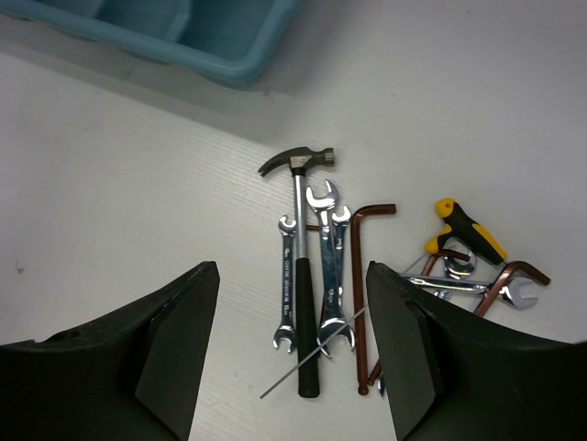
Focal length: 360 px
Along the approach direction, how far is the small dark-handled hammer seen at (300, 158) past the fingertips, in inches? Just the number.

8.3

